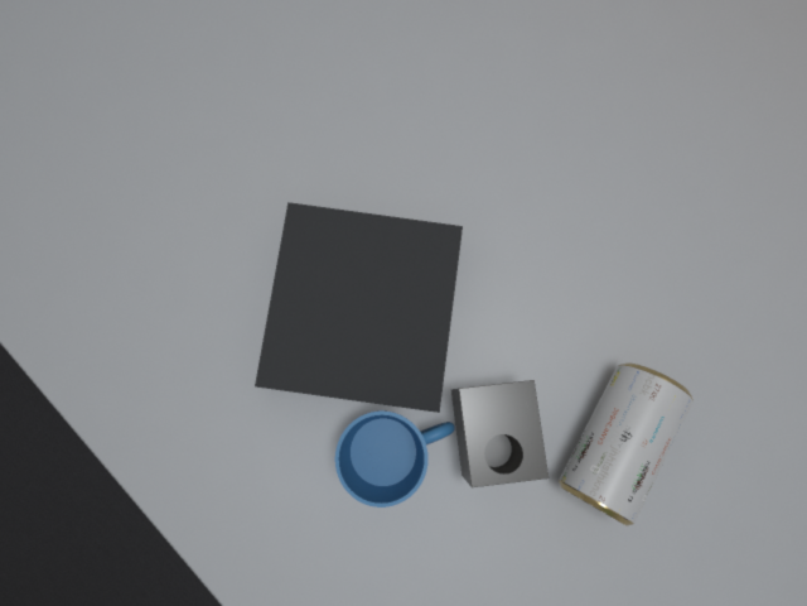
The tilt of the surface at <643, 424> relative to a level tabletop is 9 degrees.
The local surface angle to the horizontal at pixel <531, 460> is 0 degrees.
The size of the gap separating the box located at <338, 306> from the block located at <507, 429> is 1.0 centimetres.
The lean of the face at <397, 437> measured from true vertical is 90 degrees.
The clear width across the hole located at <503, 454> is 3.1 centimetres.
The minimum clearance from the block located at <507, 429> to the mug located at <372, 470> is 0.4 centimetres.
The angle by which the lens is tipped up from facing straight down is 10 degrees.
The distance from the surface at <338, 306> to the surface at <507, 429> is 17.9 centimetres.
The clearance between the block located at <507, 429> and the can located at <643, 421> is 2.0 centimetres.
